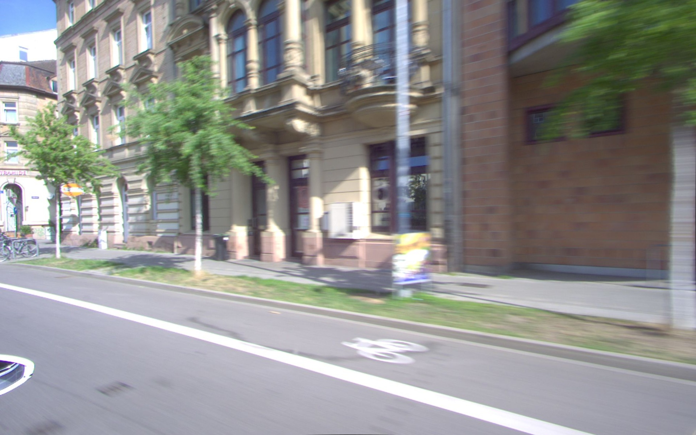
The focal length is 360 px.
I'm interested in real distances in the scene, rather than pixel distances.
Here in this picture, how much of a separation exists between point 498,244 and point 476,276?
0.90 meters

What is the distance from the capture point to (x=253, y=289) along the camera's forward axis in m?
8.08

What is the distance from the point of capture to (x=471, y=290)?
7093 mm

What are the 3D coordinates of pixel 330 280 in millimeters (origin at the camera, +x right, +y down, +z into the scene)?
(-435, 1318, 8649)

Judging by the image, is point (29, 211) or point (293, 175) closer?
point (293, 175)

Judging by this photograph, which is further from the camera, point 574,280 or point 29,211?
point 29,211

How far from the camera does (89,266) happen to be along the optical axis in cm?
1234

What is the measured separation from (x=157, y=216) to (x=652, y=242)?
19197mm

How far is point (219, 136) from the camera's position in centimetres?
829

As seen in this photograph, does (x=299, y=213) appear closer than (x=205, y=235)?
Yes

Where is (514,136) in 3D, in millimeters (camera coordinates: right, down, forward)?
(4282, -2185, 9180)

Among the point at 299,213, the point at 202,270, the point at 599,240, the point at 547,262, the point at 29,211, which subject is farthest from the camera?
the point at 29,211

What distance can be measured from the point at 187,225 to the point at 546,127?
14430 mm

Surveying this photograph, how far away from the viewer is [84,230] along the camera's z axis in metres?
21.8

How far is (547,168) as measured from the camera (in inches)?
346

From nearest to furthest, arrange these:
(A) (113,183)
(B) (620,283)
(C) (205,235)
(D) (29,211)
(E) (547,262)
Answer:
(B) (620,283) → (E) (547,262) → (C) (205,235) → (A) (113,183) → (D) (29,211)

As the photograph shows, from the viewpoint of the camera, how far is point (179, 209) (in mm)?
15860

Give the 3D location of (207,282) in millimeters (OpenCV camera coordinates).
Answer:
(-3579, 1416, 9024)

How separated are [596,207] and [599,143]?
1.43 meters

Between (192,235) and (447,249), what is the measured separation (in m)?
11.1

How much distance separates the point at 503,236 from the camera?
8438 millimetres

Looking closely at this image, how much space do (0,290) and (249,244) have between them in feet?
22.3

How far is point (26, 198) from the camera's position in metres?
32.4
